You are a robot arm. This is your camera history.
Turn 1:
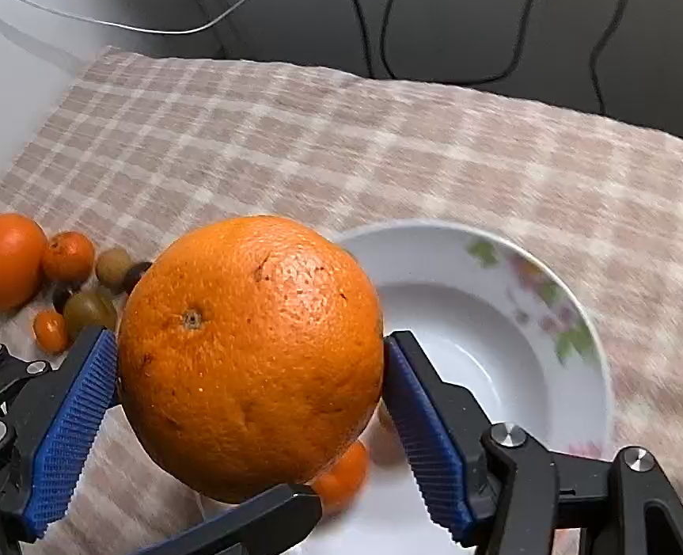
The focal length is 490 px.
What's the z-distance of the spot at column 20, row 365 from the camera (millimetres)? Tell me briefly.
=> The depth is 137mm.
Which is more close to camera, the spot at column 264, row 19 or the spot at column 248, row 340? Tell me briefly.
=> The spot at column 248, row 340 is in front.
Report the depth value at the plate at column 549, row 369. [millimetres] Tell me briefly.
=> I'd estimate 190mm.
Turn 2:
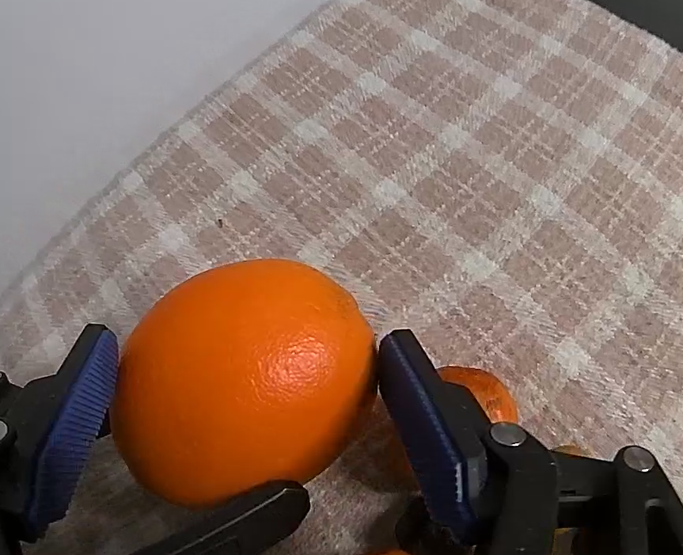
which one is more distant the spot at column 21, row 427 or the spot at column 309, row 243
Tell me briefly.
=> The spot at column 309, row 243 lies farther out.
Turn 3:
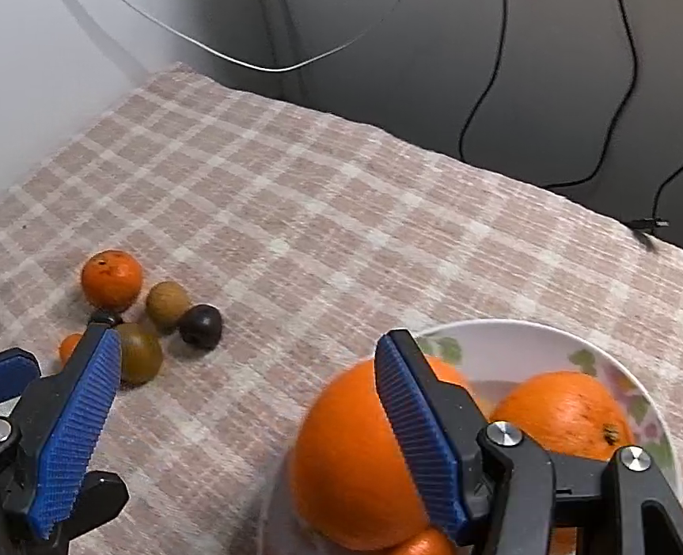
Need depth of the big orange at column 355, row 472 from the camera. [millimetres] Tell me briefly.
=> Estimated at 143mm.
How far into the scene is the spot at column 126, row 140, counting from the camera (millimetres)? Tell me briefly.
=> Depth: 378mm.
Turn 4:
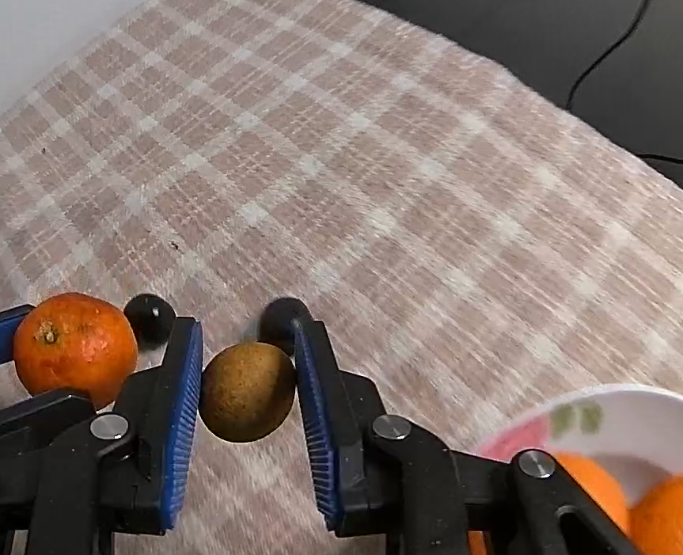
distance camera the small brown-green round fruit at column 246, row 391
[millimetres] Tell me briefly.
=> It's about 116mm away.
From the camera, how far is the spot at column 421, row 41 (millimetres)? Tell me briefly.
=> 271mm.
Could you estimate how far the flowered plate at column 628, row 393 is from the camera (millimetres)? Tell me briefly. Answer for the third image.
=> It's roughly 188mm from the lens.
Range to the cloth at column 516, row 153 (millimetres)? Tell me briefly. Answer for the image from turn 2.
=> 186mm.
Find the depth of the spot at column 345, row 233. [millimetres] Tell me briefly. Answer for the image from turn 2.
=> The spot at column 345, row 233 sits about 189mm away.
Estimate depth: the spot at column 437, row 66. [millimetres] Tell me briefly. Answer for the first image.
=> Estimated at 456mm.
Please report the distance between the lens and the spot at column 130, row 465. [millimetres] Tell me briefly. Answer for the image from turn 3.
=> Close to 215mm.
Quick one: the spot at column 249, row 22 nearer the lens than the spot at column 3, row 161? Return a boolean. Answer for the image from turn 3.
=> false
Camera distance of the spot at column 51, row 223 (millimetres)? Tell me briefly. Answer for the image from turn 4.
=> About 234mm.
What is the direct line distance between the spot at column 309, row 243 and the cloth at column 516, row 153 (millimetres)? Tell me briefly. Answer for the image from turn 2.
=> Straight line: 92mm.
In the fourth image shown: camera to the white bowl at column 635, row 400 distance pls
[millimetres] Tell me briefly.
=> 158mm.
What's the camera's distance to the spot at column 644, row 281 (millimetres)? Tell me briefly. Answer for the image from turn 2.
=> That's 155mm.
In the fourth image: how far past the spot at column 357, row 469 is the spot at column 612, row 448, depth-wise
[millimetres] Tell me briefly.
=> My estimate is 84mm.
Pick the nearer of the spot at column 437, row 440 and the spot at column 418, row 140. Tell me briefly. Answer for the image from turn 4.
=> It looks like the spot at column 437, row 440 is nearer.
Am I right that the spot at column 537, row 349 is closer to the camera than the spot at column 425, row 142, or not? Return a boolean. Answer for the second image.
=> true
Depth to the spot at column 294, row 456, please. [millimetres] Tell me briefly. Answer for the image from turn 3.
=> 161mm, roughly.
